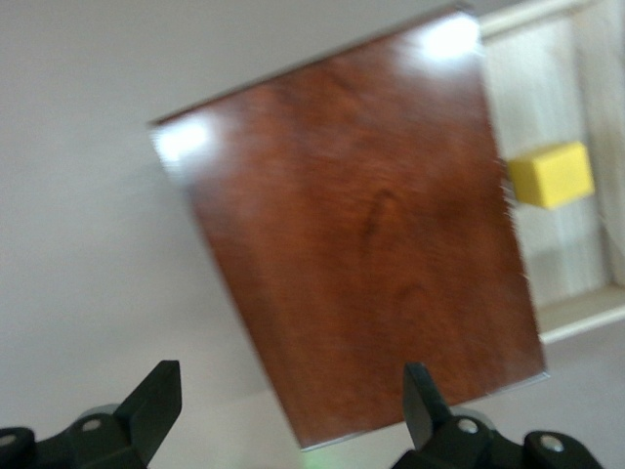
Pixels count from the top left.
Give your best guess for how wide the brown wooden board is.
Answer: I'd say 247 millimeters.
